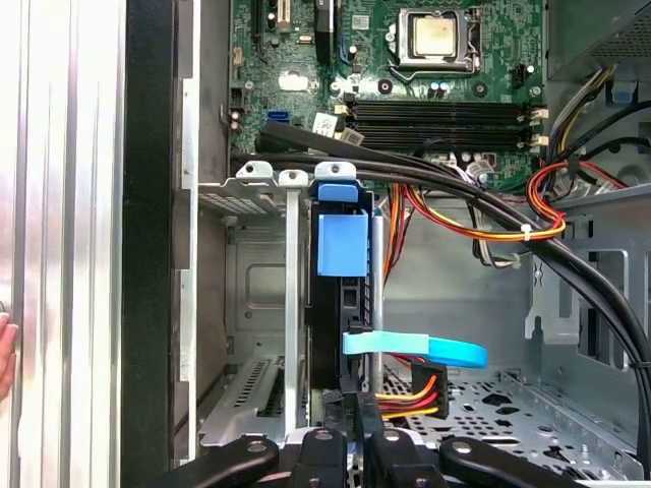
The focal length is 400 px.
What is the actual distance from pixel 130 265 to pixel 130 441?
0.067 meters

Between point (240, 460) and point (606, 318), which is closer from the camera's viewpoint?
point (240, 460)

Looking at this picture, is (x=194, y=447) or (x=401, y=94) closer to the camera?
(x=194, y=447)

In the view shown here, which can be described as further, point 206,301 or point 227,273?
point 227,273

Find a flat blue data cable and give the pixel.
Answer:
(412, 349)

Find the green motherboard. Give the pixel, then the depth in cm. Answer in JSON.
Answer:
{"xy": [427, 61], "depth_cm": 31.0}

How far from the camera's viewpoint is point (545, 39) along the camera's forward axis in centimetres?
32.2

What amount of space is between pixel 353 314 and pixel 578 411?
192 mm

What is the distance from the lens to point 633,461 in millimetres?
184

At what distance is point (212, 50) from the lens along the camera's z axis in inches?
10.47

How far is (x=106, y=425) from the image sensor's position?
32.8 centimetres

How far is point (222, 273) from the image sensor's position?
307 millimetres

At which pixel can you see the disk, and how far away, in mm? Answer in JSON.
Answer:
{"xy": [341, 306], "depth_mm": 175}

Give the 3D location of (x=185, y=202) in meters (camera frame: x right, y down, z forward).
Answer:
(-0.056, -0.019, 0.161)

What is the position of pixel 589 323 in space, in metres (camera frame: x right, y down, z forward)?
(0.210, 0.060, 0.318)

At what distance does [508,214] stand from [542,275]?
0.192 ft

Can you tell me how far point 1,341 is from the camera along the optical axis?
1.026ft

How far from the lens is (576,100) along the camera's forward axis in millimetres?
306

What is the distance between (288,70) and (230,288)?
17.7 centimetres

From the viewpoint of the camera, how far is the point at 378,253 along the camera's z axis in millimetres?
182
